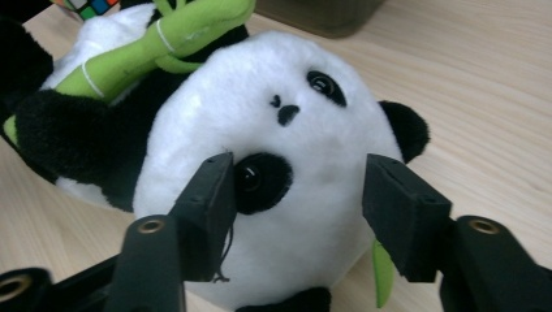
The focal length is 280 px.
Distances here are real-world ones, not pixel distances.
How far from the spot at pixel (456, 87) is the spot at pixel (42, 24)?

~481 millimeters

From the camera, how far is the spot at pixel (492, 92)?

~209 millimeters

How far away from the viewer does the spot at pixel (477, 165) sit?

~186 millimeters

